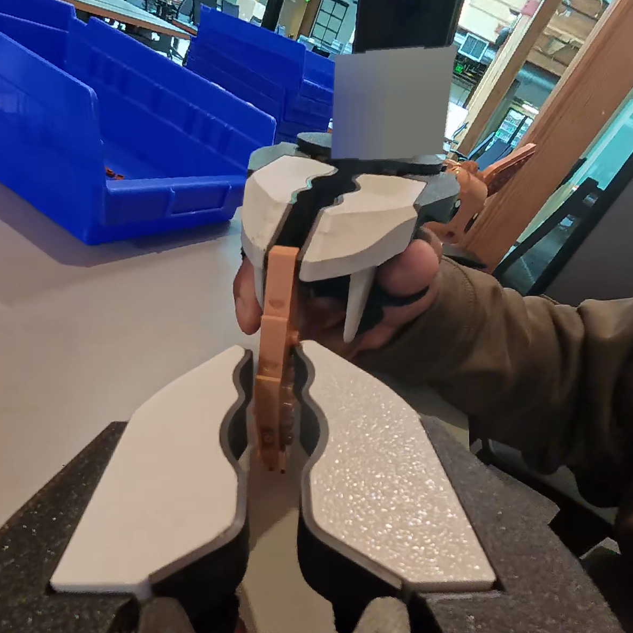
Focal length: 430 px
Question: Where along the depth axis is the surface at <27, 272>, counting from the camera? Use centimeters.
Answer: 25.9 cm

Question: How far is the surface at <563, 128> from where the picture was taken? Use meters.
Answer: 1.613 m

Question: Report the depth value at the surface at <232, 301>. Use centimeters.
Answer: 33.7 cm

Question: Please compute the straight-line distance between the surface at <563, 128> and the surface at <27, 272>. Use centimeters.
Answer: 176.2 cm

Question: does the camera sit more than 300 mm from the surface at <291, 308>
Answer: Nope

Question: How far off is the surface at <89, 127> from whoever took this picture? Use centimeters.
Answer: 26.5 cm

